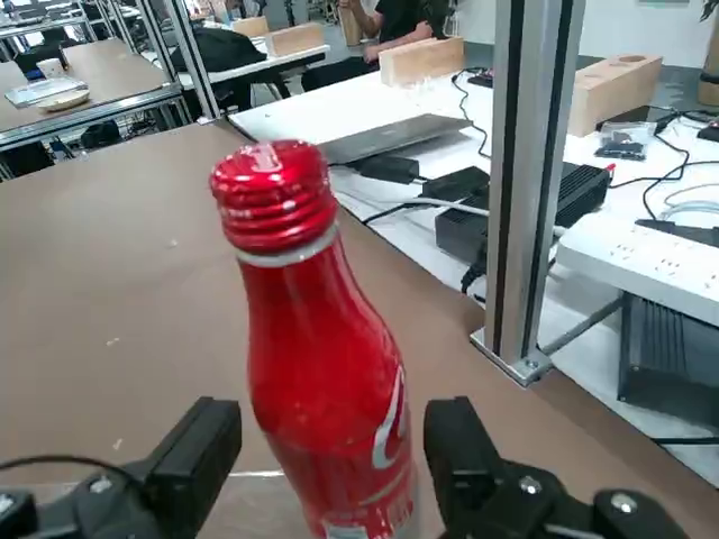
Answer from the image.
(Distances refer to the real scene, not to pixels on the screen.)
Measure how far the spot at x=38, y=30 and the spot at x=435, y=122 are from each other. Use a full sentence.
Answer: From the spot at x=38, y=30 to the spot at x=435, y=122 it is 6.882 meters.
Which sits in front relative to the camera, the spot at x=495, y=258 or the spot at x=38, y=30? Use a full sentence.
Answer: In the comparison between the spot at x=495, y=258 and the spot at x=38, y=30, the closer to the camera is the spot at x=495, y=258.
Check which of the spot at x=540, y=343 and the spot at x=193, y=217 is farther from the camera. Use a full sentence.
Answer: Between the spot at x=540, y=343 and the spot at x=193, y=217, the greater distance from the camera belongs to the spot at x=193, y=217.
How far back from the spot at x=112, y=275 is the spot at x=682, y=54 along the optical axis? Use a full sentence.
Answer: Along the optical axis, the spot at x=682, y=54 is offset behind the spot at x=112, y=275 by 2.515 meters.
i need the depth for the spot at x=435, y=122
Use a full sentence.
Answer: The image puts the spot at x=435, y=122 at a depth of 0.960 meters.
